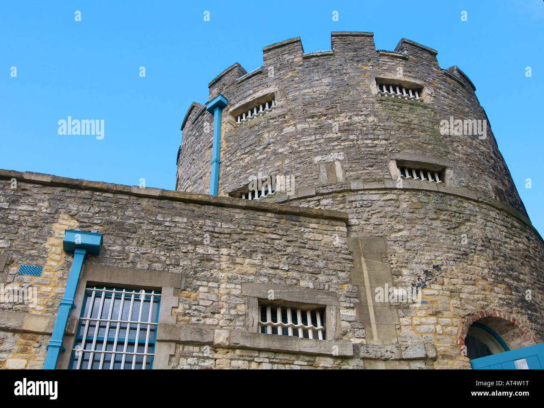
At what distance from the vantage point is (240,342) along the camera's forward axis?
19.5 feet

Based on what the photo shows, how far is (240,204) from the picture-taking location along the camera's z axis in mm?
7261

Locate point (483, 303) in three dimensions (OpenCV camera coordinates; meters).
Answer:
(3.07, 1.44, 7.01)

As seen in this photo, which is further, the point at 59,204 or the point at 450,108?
the point at 450,108

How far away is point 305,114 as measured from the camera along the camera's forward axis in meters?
9.83

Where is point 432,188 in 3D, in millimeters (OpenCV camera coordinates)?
(2752, -258, 8284)

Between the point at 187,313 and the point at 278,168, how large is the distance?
156 inches

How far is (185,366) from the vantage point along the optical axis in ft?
18.6

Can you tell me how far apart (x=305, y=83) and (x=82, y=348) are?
7.05 m

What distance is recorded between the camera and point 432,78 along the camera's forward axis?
35.3ft

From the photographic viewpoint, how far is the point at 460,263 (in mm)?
7370

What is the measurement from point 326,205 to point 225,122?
12.6ft

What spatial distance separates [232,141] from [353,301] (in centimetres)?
509

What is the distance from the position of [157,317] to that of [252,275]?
4.46ft

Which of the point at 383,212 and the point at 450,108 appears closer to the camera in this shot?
the point at 383,212

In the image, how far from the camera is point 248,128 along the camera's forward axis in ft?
34.2

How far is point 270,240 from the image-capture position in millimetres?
7051

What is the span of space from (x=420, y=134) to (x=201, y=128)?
17.2 feet

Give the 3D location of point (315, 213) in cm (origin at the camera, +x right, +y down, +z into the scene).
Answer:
(68, 15, 745)

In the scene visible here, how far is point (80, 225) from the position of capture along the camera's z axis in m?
6.58
